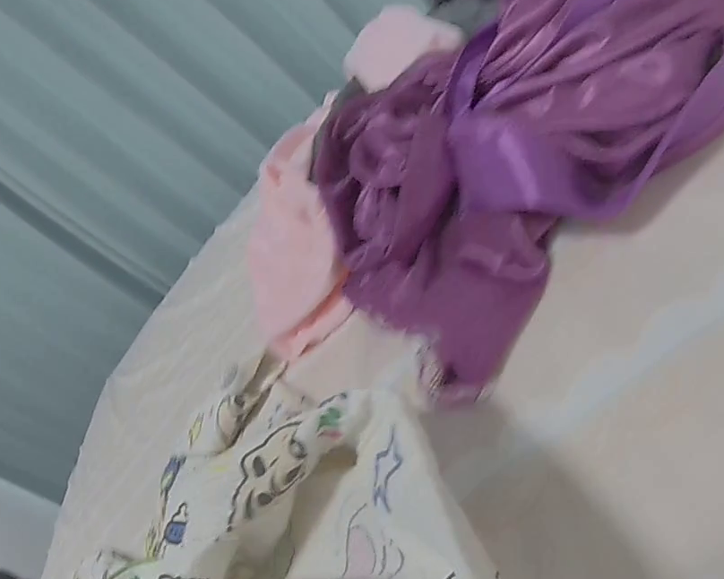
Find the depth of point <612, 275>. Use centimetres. About 15.5 cm.
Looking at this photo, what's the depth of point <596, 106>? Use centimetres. Estimated at 16.6 cm.
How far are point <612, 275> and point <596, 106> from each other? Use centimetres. Around 6.9 cm, point to point.
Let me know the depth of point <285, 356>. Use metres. It's about 0.324 m away.
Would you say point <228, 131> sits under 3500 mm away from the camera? Yes.
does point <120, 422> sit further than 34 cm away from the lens Yes.
